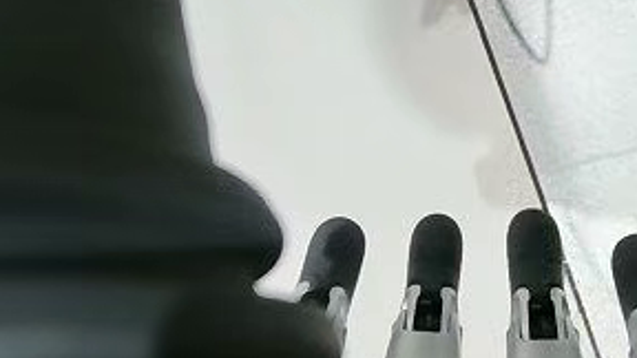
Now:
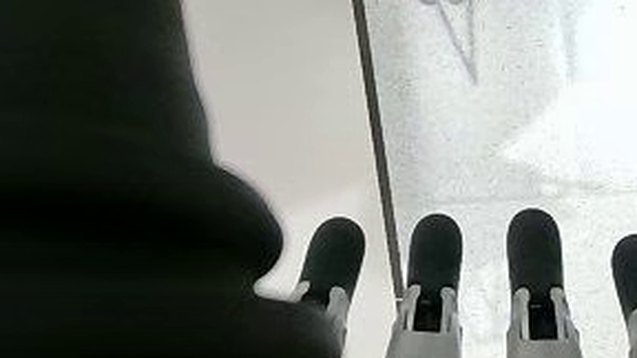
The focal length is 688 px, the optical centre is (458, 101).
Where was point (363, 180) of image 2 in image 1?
[508, 149]
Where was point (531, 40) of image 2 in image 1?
out of view
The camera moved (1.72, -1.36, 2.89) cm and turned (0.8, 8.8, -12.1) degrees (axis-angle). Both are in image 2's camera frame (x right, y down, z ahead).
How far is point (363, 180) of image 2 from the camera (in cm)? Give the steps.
Match in image 1: (508, 149)
Lens distortion: small
With the camera's turn undone = (508, 149) rotated by (-0.8, -8.8, 12.1) degrees = (391, 157)
Shift in x = 391 - 363 = 28 px
Pixels from centre = 391 - 458 = -67 px
Depth = (focal length * move right - pixels from centre * move ahead) / shift = (688 * 1.72 - (-67) * 2.89) / 28 = (1183.36 - (-193.63)) / 28 = 1376.99 / 28 = 49.2 cm
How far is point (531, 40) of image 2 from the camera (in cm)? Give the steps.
Match in image 1: out of view, so can't triangulate
Depth: about 58.0 cm
